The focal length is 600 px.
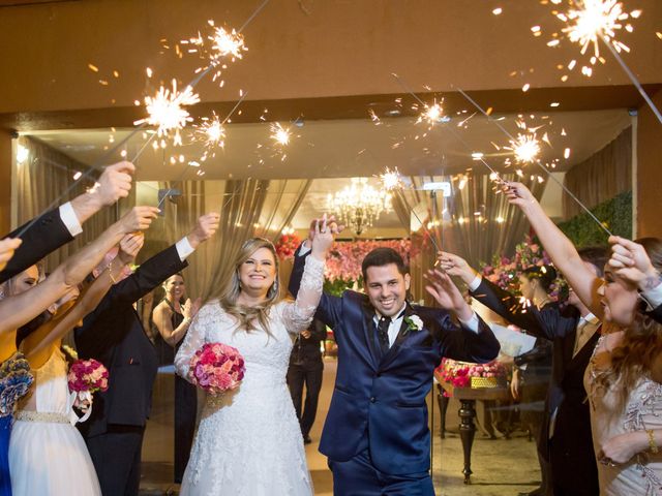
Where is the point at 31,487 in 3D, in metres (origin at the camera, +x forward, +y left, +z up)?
(2.47, 1.22, -0.98)

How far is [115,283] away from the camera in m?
3.04

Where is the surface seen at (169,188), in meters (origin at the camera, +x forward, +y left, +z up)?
(4.28, 1.15, 0.42)

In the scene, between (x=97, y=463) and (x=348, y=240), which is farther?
(x=348, y=240)

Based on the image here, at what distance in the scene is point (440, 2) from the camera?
4473 millimetres

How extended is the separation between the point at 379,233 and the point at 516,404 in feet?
5.34

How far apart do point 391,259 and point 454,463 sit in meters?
2.17

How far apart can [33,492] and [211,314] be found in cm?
104

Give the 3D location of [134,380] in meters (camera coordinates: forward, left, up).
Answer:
(3.32, 1.08, -0.73)

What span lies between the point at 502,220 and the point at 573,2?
146 cm

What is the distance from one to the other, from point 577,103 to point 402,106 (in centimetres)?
133

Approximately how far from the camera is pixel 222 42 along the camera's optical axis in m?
4.95

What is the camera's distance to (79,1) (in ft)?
15.8

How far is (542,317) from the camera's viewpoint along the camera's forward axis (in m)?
3.21

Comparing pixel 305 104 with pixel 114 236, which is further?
pixel 305 104

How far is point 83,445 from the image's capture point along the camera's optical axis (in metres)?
2.71

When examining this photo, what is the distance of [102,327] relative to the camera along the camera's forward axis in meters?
3.30

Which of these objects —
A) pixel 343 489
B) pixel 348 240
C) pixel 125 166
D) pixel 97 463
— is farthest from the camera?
pixel 348 240

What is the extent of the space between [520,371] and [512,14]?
2597mm

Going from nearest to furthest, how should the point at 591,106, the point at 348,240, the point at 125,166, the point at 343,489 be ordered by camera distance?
the point at 125,166
the point at 343,489
the point at 348,240
the point at 591,106

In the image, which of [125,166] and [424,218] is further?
[424,218]

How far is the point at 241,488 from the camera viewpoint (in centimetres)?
263

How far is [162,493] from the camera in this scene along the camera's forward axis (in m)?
4.20
